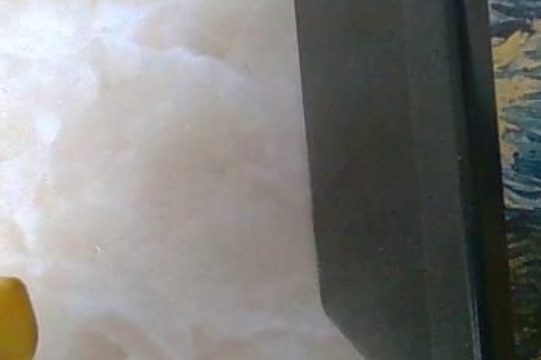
side offset from the gripper to the box at 379,28 (millimetres; positive means right)	+7
forward distance from fingertips along the gripper's pointing direction to the box at 379,28 (millimetres)	29
Wrist-cam up/down from the tool axis toward the box at 379,28	up
